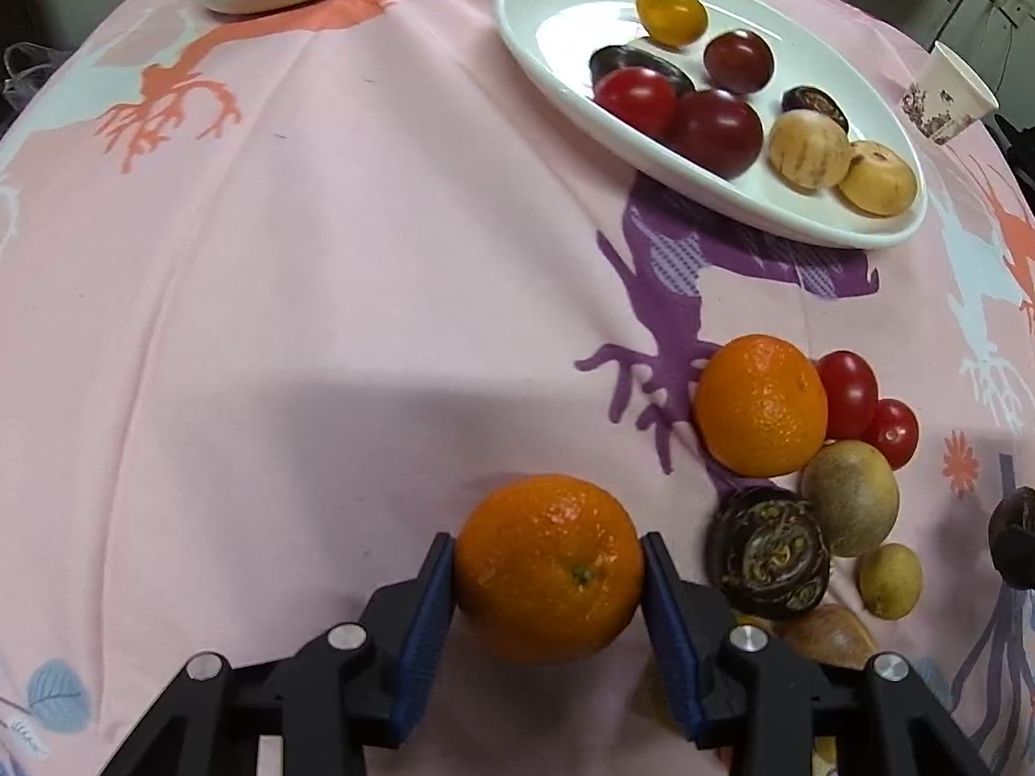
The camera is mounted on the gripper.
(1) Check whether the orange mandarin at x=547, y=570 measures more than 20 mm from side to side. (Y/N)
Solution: Y
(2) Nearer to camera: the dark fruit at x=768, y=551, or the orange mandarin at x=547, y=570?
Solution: the orange mandarin
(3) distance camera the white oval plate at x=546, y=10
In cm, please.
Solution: about 20.1 cm
